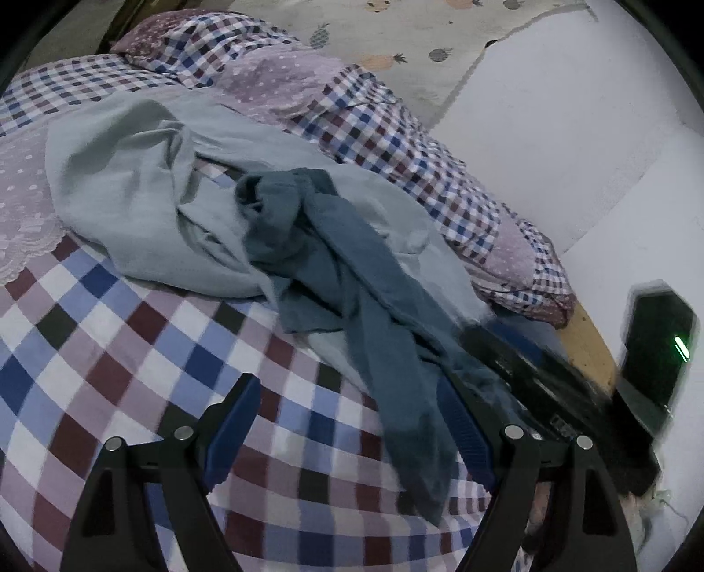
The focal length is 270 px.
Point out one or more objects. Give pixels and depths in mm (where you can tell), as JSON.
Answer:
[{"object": "quilt", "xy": [396, 132], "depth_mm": 570}, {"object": "dark blue garment", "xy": [352, 282], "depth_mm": 247}, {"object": "bed", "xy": [110, 352]}, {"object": "pale green garment", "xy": [145, 176], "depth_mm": 187}]

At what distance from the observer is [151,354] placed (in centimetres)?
13.3

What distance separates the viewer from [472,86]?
0.76 m

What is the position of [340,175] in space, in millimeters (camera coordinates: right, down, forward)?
(-11, -224, 436)

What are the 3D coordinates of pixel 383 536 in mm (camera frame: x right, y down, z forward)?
(29, 178, 150)

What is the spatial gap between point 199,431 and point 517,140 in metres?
1.39

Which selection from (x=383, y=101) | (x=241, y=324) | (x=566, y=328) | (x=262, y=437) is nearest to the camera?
(x=262, y=437)

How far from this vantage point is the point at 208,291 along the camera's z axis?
0.19 meters

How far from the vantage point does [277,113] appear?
0.47 meters

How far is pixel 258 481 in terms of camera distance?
0.13 m

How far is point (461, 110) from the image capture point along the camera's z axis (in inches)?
33.10

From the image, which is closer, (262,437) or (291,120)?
(262,437)

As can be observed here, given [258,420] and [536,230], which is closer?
[258,420]

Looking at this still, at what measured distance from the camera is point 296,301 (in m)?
0.23

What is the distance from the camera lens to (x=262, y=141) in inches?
16.14

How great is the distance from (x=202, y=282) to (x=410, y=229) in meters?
0.44

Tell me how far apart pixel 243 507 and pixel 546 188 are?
1.54 meters

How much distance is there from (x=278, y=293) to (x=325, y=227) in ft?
0.24
